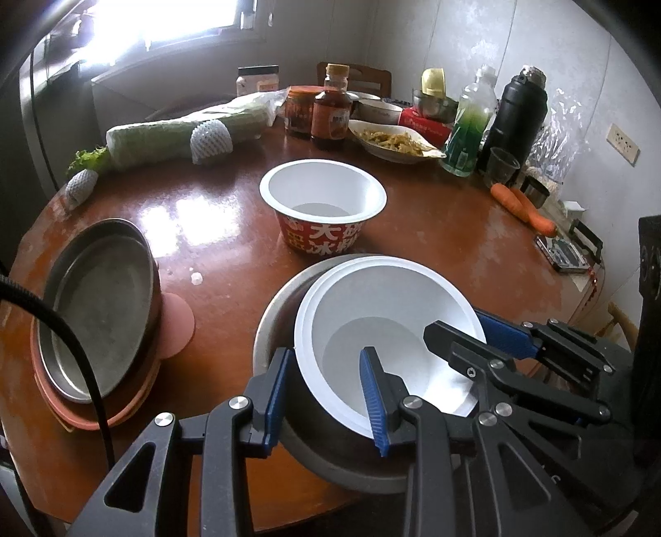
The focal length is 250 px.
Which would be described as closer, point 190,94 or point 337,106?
point 337,106

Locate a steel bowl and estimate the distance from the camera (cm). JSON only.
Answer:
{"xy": [275, 314], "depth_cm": 13.7}

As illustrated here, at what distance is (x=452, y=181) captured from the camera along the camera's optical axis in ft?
1.238

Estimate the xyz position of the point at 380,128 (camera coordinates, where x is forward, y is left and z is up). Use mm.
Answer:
(436, -107, 327)

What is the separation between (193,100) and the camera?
2.759 feet

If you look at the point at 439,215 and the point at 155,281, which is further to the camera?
the point at 439,215

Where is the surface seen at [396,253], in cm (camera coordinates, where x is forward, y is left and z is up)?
(24.4, -6.8, 3.6)

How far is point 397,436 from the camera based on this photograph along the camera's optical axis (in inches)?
2.67

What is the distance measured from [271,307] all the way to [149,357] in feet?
0.268

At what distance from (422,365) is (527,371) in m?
0.132

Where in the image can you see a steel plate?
[99, 298]

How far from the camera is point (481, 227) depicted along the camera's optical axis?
30.3cm

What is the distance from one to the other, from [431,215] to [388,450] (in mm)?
296

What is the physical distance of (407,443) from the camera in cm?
6.5

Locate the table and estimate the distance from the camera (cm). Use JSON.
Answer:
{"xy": [455, 231], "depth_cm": 28.4}

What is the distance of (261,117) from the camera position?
324mm

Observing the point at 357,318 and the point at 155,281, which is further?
the point at 357,318

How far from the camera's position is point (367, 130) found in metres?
0.425

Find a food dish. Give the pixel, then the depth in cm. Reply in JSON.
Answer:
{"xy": [393, 141], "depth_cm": 38.7}

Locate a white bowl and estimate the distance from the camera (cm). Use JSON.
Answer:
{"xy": [393, 314], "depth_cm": 17.2}

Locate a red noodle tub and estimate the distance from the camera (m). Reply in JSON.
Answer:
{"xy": [322, 198], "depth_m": 0.260}

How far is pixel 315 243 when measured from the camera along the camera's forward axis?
0.675 feet

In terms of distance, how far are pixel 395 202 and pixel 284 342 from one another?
0.800 ft
